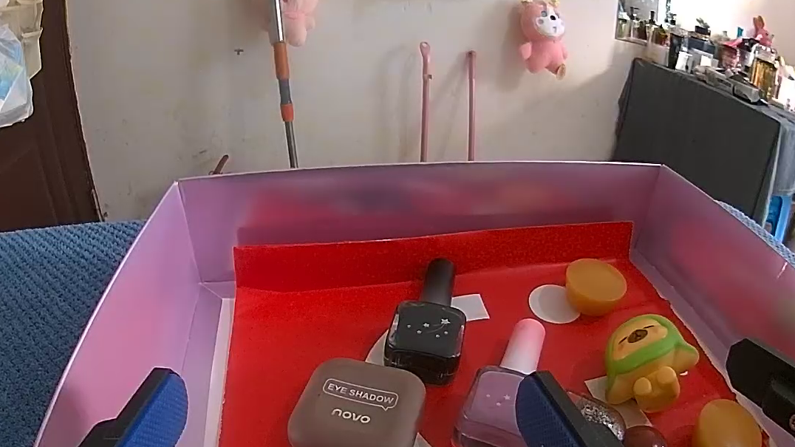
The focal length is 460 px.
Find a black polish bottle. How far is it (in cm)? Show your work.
Position in the image: (424, 340)
Opposite edges: (397, 307), (463, 331)
Size in pixels = sqrt((463 - 397)^2 + (331 - 307)^2) = 70 px
Actual size ≈ 3.2 cm
Depth = focal length * actual size / size in pixels = 460 * 3.2 / 70 = 21.0 cm
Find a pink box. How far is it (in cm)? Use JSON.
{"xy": [165, 310], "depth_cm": 19.8}
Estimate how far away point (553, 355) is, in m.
0.208
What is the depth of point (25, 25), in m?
0.772
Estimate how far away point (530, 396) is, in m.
0.101
